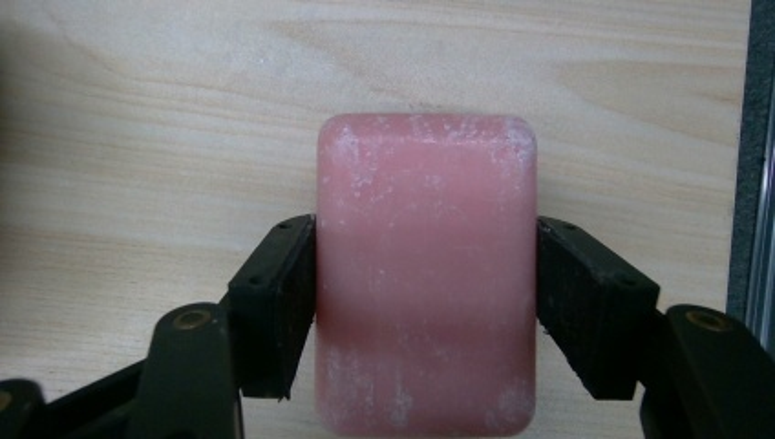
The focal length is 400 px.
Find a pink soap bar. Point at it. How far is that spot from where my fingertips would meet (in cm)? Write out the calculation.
Where the fingertips would meet: at (418, 242), depth ~ 11.2 cm
Pink soap bar: at (426, 359), depth ~ 8.0 cm
Forward = object depth - fingertip depth = 8.0 - 11.2 = -3.2 cm
Right of the fingertips ~ -0.1 cm
Down from the fingertips ~ 2.2 cm
Total distance = sqrt(forward**2 + right**2 + down**2) = sqrt((-3.2)**2 + (-0.1)**2 + 2.2**2) = 3.9 cm
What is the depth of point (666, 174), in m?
0.12
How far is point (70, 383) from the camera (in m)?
0.12
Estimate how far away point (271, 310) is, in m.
0.07
